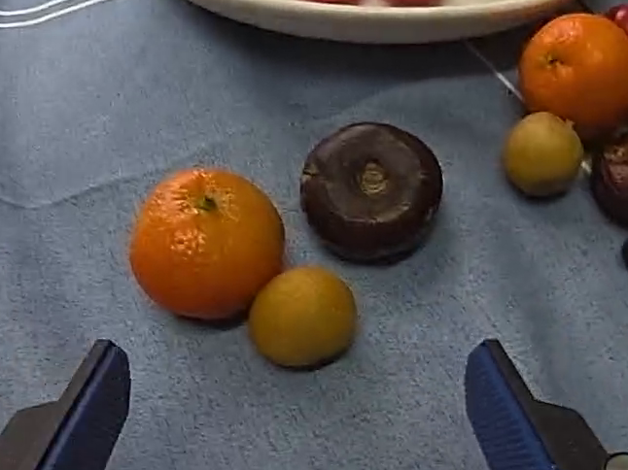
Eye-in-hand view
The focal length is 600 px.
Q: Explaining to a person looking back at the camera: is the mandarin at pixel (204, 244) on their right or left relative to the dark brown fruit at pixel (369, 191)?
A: Right.
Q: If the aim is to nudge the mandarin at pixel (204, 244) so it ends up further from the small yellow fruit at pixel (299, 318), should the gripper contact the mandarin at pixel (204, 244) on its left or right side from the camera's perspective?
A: Right.
